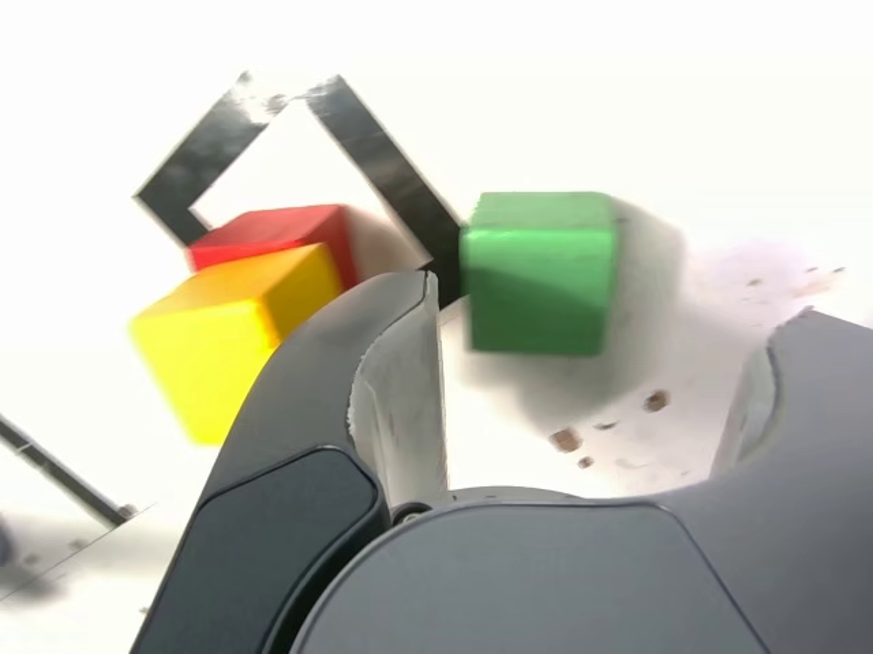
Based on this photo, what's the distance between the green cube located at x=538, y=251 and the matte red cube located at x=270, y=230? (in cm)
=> 8.4 cm
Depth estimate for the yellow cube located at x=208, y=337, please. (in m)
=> 0.126 m
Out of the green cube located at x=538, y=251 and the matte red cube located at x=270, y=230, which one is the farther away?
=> The matte red cube
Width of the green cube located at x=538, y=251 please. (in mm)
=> 41 mm
